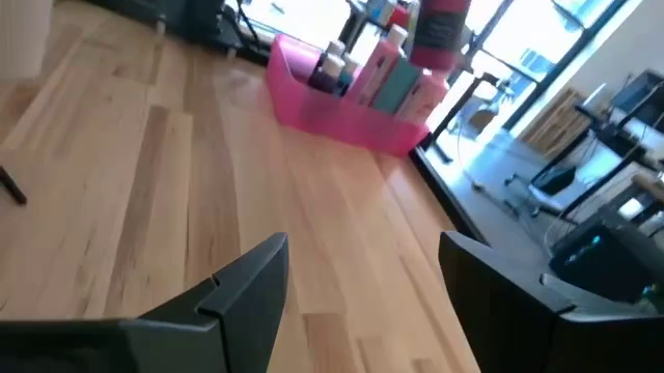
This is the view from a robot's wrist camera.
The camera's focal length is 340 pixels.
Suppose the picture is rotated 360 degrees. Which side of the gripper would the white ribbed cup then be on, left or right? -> left
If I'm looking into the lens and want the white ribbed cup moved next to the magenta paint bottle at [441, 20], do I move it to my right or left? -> left
